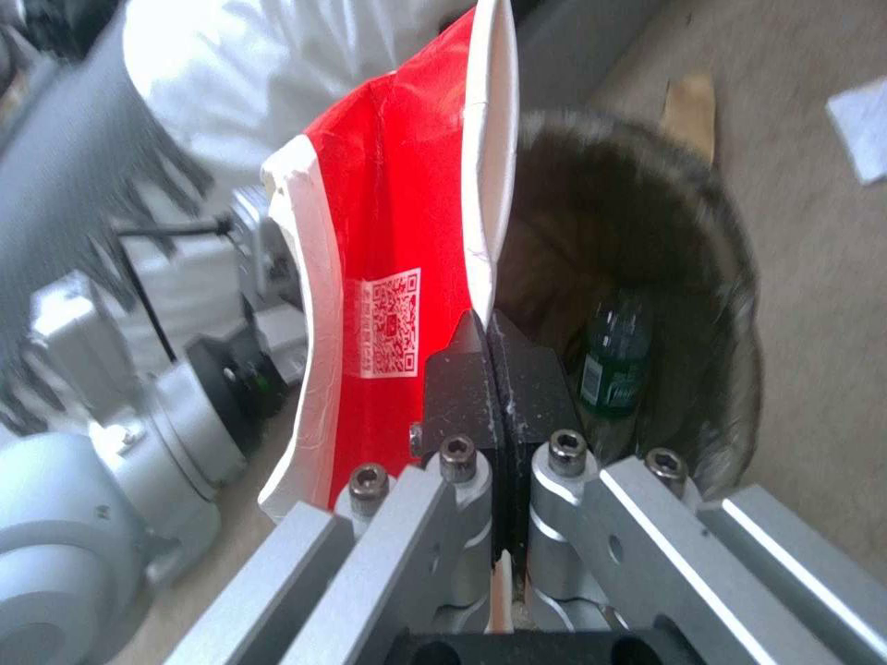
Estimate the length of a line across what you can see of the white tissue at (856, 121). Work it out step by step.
True size ~ 12.0 cm
Opposite edges: (856, 89), (856, 175)
Size in the image = 175 - 89 = 86 px
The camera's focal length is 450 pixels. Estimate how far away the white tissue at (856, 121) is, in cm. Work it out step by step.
Depth = focal length * true size / size in the image = 450 * 12.0 / 86 = 62.8 cm
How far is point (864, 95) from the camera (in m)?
0.67
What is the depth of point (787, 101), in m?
0.73
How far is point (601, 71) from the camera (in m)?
0.93
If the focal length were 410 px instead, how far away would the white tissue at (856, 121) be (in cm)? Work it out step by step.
Depth = focal length * true size / size in the image = 410 * 12.0 / 86 = 57.2 cm
